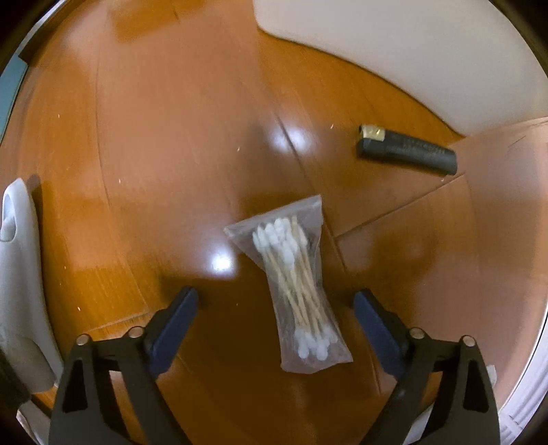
### 6 centimeters — is the wooden floor at (154, 154) closer than that to the camera? Answer yes or no.
no

### How far apart, point to point, are the point at (297, 388) and the black lighter at (405, 150)? Round it.
18 centimeters

### Given the point at (297, 388) and the black lighter at (405, 150), return the one closer to the camera.
the black lighter at (405, 150)

### What's the distance to the point at (212, 98) from the camera position? Round it.
12 centimeters

### How far are the wooden floor at (154, 154) and the point at (372, 204) from each other? Round it.
14 centimeters

### distance camera the point at (292, 302)
Round it.
11 centimeters

### Would the point at (372, 204) be more than 8 centimeters from the camera in this shot? Answer yes or no.
yes

### distance camera the point at (444, 201)
Round it.
12 centimeters

